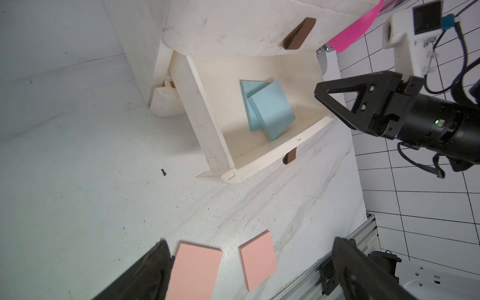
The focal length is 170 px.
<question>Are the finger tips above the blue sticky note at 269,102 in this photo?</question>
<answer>no</answer>
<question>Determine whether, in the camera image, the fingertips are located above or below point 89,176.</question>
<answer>below</answer>
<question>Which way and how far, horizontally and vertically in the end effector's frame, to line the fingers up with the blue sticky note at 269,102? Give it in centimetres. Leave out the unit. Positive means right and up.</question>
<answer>[3.4, 3.1]</answer>
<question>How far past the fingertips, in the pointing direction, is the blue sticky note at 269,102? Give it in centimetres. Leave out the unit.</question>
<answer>20.9</answer>
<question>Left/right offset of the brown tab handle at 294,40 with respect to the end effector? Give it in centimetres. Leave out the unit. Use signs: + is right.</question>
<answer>5.4</answer>
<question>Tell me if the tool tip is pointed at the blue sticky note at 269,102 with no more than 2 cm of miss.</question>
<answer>no</answer>
